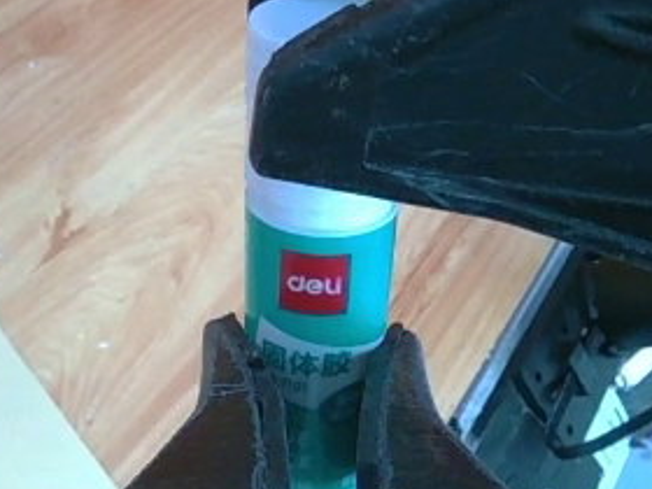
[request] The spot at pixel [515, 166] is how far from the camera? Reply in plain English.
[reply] Roughly 4.2 inches.
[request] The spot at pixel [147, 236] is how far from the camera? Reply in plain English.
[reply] Roughly 15.7 inches.
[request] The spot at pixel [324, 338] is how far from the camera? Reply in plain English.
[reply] Roughly 5.0 inches.
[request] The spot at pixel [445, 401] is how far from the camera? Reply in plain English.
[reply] Roughly 20.1 inches.
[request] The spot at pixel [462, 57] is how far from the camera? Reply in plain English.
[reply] Roughly 3.9 inches.
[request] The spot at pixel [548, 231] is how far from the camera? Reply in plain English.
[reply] Roughly 4.3 inches.
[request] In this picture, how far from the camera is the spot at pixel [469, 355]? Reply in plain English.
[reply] 20.9 inches from the camera.
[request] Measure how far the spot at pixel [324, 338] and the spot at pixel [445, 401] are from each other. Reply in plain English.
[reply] Estimated: 15.6 inches.
